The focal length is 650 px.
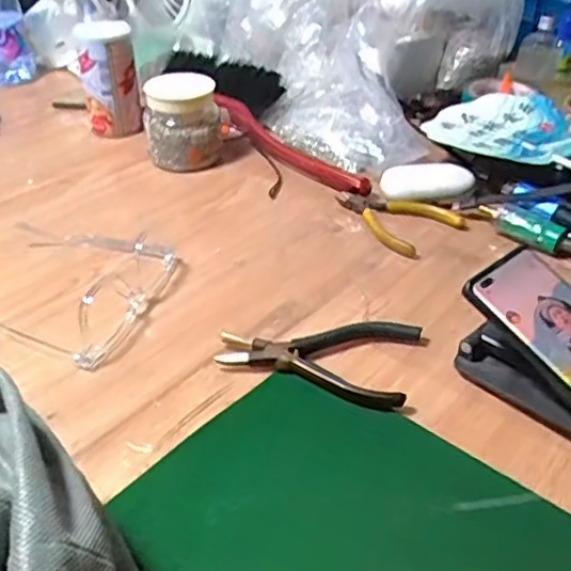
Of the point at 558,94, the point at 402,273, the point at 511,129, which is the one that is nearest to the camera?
the point at 402,273

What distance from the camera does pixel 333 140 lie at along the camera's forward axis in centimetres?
70.4

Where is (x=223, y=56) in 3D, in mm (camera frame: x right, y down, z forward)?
(-82, -306, 866)

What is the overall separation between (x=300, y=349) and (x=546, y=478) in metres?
0.18

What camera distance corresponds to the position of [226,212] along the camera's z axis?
65.4 cm

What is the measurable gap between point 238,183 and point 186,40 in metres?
0.35

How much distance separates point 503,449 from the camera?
0.40 meters

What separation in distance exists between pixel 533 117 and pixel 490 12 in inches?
7.49

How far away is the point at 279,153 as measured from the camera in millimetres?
712

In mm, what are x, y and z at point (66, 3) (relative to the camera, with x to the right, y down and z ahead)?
(-319, -412, 954)

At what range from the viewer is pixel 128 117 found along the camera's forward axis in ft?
2.56

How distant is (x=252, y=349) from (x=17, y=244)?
0.867 ft

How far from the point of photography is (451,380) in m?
0.45

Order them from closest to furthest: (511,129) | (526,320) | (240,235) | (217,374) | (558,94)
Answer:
(526,320) → (217,374) → (240,235) → (511,129) → (558,94)

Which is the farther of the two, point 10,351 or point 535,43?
point 535,43

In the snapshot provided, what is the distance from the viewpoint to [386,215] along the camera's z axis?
2.059 feet

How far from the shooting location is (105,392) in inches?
17.96

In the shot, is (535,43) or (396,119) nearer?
(396,119)

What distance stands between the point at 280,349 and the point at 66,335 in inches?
6.35

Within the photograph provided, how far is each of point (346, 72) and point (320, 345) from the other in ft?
1.24

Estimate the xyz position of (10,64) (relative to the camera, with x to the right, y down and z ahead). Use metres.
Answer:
(-0.388, -0.312, 0.924)

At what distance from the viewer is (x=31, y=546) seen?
23.2 cm

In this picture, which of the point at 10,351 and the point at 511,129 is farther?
the point at 511,129
